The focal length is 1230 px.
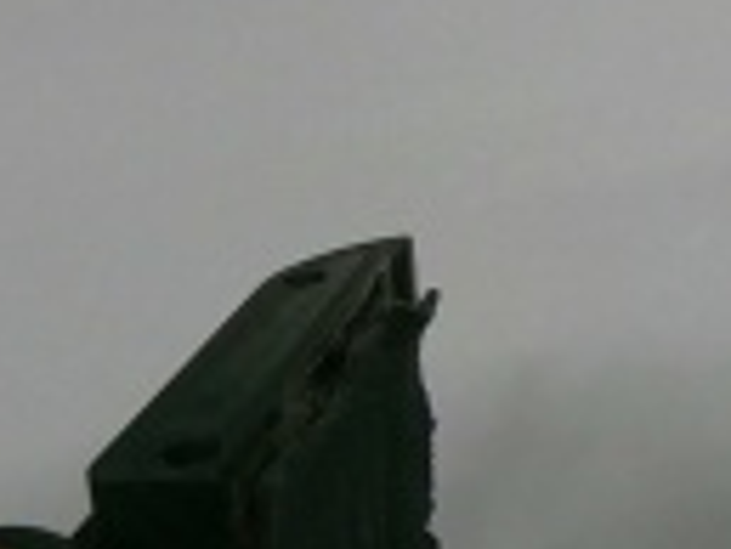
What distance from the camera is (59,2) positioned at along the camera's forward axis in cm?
20.4

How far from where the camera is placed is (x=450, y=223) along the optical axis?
166mm

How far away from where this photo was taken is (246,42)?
192 millimetres

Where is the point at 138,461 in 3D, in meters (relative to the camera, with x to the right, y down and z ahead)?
(-0.012, 0.011, 0.075)

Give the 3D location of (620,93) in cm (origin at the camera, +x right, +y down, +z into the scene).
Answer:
(3.6, -2.6, 17.4)

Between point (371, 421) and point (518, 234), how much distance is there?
0.08 meters

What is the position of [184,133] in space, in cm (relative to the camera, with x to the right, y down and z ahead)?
(-2.4, -2.0, 18.3)

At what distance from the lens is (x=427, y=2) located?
191 millimetres

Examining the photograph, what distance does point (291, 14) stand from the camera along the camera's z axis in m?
0.19

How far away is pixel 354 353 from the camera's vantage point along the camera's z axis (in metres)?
0.09

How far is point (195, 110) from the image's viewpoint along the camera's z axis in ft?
0.61

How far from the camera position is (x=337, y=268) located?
9.7 centimetres

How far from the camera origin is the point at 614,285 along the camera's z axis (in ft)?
0.51
